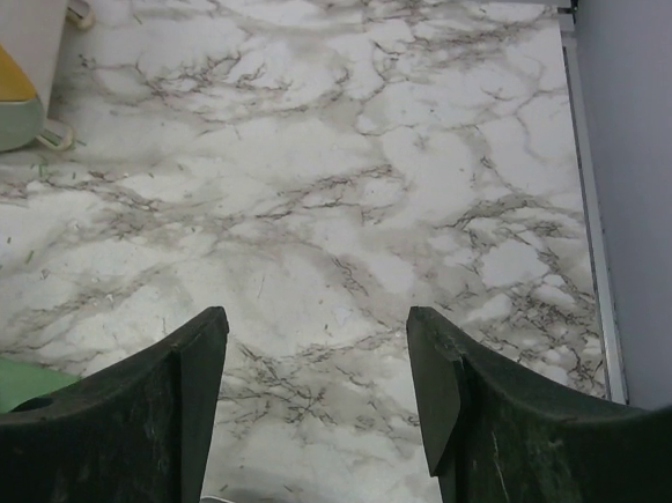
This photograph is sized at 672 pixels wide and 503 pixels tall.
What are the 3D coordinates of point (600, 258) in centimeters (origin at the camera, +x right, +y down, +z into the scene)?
(23.4, 0.6, 39.8)

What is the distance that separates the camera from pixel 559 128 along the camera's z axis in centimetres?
42.1

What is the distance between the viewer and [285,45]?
17.12 inches

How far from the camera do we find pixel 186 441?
0.346ft

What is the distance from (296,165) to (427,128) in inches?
4.89

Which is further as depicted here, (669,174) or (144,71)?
(144,71)

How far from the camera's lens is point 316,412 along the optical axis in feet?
1.144

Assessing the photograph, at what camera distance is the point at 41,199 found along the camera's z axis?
386 millimetres

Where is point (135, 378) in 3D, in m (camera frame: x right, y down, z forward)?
(-0.038, 0.024, 0.086)

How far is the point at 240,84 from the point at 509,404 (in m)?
0.410

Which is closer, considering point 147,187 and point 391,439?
point 391,439

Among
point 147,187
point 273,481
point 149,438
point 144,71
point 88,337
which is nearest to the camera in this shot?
point 149,438

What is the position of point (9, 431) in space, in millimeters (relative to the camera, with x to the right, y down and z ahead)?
(-35, 20, 49)

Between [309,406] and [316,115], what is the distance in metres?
0.252

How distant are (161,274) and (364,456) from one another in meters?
0.216

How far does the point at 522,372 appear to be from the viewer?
0.296 ft

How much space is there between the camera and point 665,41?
1.214ft

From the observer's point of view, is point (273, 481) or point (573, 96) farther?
point (573, 96)

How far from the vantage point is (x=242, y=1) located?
0.447 metres

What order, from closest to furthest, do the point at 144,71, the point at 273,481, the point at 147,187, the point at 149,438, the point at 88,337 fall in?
the point at 149,438 → the point at 273,481 → the point at 88,337 → the point at 147,187 → the point at 144,71

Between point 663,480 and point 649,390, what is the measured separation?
0.403 m

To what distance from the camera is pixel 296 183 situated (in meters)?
0.398

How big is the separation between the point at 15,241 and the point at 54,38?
165mm
